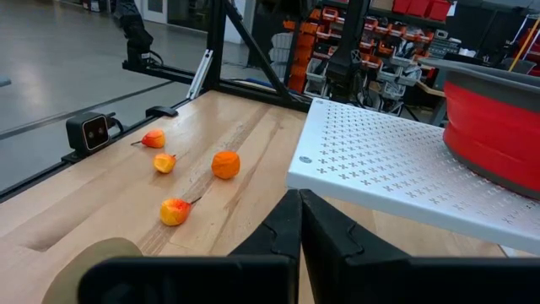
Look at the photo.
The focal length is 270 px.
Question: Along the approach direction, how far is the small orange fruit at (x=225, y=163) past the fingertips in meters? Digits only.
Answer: 0.265

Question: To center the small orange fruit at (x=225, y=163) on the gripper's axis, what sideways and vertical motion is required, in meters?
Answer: left by 0.077 and down by 0.095

